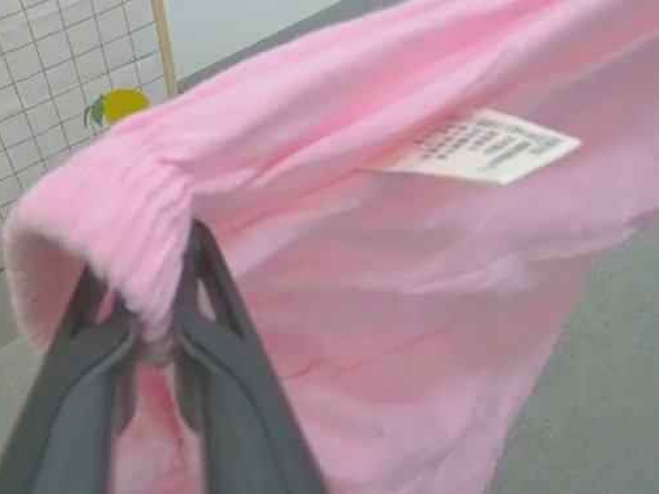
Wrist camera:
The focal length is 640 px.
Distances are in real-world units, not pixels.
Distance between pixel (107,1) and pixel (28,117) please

Approximately 0.212 meters

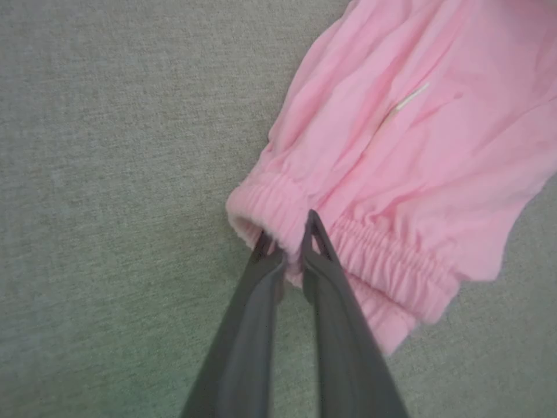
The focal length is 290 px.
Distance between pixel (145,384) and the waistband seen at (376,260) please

Approximately 0.102 meters

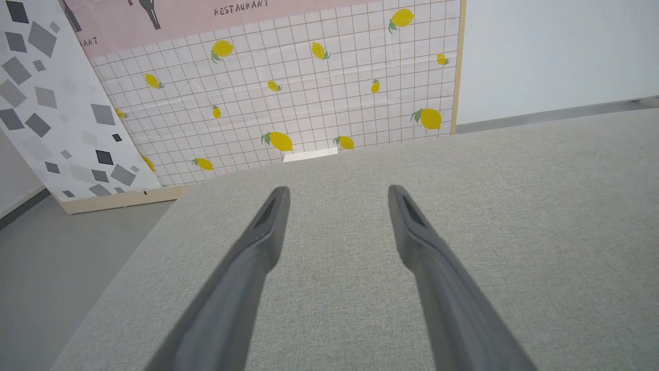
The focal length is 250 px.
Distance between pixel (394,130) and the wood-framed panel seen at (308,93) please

Approximately 0.362 meters

